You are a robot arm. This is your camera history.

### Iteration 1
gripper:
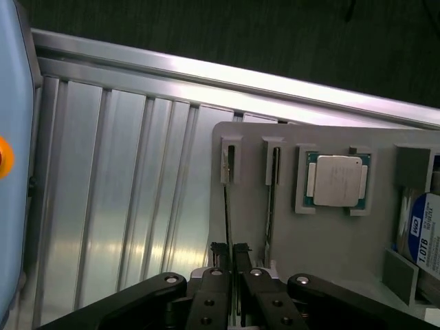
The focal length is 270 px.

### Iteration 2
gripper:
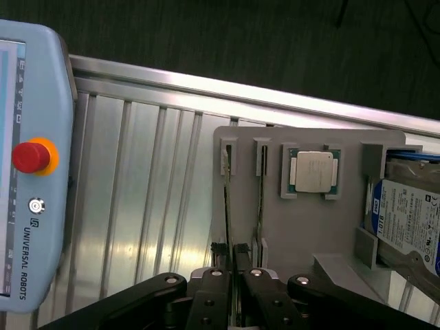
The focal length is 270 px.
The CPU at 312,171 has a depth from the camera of 28.1 centimetres.
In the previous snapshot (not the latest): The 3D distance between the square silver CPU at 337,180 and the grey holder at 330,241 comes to 5.9 centimetres.
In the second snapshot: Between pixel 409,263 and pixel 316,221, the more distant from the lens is pixel 316,221.
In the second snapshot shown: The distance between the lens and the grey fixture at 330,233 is 30.1 centimetres.
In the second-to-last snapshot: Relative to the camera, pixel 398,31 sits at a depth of 103.9 centimetres.
